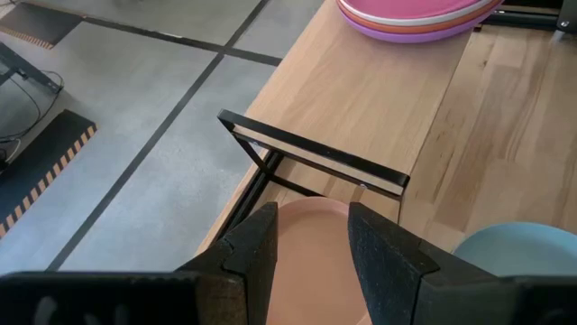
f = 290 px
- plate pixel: (x=310, y=257)
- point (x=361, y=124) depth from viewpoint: 0.30 metres.
